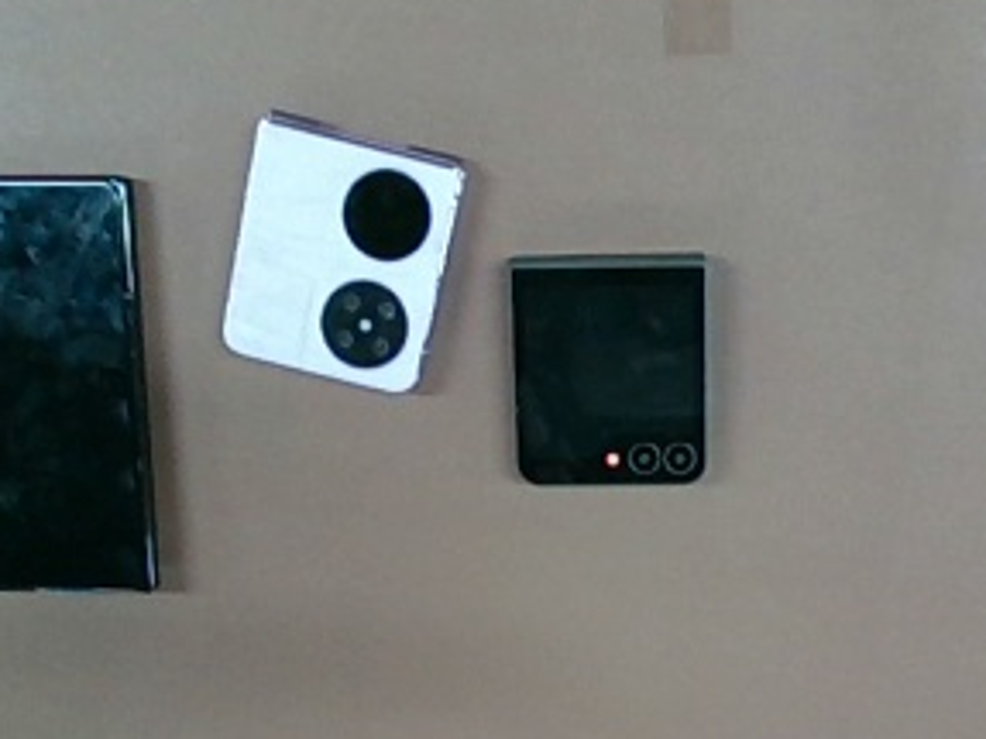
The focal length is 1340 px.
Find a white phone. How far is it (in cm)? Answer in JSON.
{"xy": [341, 252], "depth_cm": 47.8}
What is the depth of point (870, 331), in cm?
49.2
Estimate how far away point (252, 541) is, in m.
0.52
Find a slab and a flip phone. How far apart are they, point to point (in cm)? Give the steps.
Slab: at (49, 386), depth ≈ 50.0 cm
Flip phone: at (609, 372), depth ≈ 49.2 cm
Gap across the image ≈ 21.1 cm
Depth gap = 50.0 - 49.2 = 0.8 cm
Straight-line distance = sqrt(gap across the image^2 + depth gap^2) = sqrt(21.1^2 + 0.8^2) = 21.1 cm
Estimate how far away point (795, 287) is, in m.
0.49
